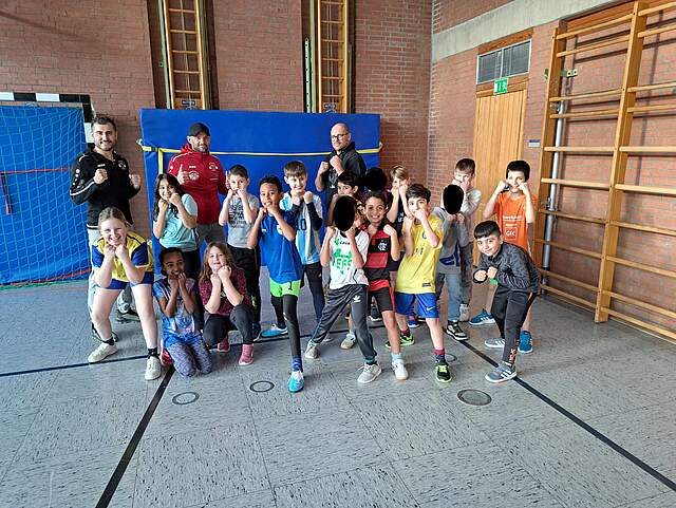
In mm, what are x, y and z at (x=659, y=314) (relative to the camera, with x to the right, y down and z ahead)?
(2689, 503, 3902)

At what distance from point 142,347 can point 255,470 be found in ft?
6.06

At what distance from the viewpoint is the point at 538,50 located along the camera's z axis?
4.95 m

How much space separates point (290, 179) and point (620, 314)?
10.1 feet

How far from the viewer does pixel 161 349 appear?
366 cm

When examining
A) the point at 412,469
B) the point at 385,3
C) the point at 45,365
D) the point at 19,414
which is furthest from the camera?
the point at 385,3

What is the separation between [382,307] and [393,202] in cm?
91

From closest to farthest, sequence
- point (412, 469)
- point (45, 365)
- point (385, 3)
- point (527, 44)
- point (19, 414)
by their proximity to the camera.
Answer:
point (412, 469) < point (19, 414) < point (45, 365) < point (527, 44) < point (385, 3)

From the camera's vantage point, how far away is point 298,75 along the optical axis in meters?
6.44

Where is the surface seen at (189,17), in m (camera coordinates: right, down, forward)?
(-1.91, -3.04, 6.00)

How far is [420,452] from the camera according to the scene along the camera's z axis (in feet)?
7.92

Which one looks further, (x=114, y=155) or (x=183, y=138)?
(x=183, y=138)

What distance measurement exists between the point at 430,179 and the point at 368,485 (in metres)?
5.68

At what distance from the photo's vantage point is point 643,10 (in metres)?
3.71

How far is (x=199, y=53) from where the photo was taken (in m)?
5.97

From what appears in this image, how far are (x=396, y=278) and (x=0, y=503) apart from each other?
2408 mm

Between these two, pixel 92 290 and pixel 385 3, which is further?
pixel 385 3

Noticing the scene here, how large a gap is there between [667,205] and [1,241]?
7014 millimetres

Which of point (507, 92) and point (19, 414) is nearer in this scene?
point (19, 414)

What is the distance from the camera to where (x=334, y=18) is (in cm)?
654

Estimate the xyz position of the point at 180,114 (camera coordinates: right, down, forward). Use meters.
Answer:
(-1.91, -1.69, 5.64)

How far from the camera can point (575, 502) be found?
207 centimetres

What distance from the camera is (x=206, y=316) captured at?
4.23 metres
